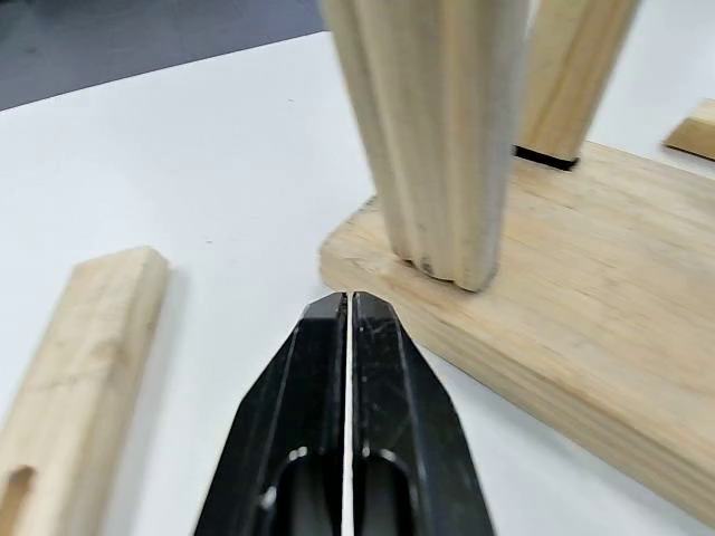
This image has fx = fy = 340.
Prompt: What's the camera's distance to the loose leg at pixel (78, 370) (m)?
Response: 0.131 metres

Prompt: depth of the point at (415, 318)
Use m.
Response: 0.138 metres

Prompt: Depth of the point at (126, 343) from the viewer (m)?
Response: 0.143 metres

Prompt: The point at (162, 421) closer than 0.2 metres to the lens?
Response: yes

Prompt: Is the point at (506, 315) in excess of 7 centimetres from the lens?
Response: yes

